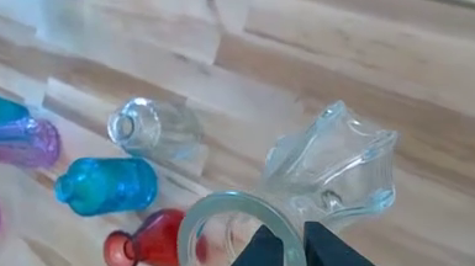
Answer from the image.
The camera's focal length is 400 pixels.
Measure the blue vase located at (106, 185) for me, longest side.
around 4.4 inches
With the gripper opened to 5 inches, will the blue vase located at (106, 185) fit between the fingers? Reply YES or NO.
YES
Depth estimate for the blue vase located at (106, 185), please.
About 16.5 inches.
